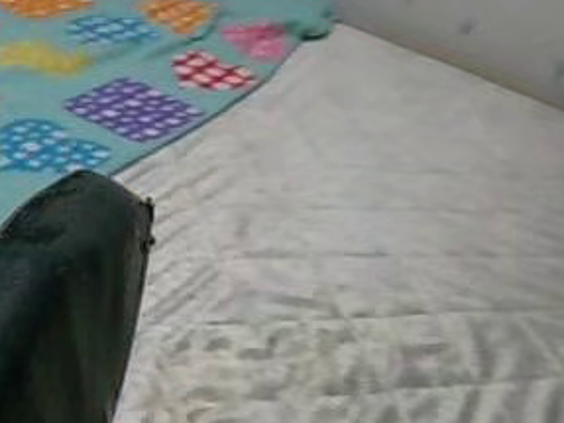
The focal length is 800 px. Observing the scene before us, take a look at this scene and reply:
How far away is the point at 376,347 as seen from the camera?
2.299ft

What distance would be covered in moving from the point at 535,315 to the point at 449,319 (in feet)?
0.34

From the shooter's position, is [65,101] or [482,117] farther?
[482,117]

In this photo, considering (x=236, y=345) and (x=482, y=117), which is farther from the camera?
(x=482, y=117)

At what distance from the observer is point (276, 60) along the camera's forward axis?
119.4 centimetres

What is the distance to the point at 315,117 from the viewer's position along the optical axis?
1.07 m

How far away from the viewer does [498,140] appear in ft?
3.73

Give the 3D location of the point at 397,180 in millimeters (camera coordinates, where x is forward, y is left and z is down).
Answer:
(969, -142, -38)

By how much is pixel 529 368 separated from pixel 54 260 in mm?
704

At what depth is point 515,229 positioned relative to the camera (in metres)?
0.93

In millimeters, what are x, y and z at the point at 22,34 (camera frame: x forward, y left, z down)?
(1080, 343, -235)

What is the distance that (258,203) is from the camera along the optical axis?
2.822 feet

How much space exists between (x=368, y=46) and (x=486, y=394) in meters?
0.79

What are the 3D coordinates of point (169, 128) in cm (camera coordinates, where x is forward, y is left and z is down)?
(95.6, 13.2, -9.8)

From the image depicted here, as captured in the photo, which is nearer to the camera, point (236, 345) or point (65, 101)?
point (236, 345)

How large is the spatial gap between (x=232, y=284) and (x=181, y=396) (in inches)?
5.75

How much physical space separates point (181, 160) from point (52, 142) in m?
0.14

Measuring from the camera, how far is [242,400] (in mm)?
620

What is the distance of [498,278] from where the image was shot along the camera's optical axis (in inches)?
32.84

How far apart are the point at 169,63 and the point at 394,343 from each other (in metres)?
0.56

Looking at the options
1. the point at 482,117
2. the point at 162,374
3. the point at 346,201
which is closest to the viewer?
the point at 162,374

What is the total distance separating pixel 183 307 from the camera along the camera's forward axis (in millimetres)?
696

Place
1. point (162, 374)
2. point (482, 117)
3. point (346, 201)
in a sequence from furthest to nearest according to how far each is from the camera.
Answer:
point (482, 117) → point (346, 201) → point (162, 374)
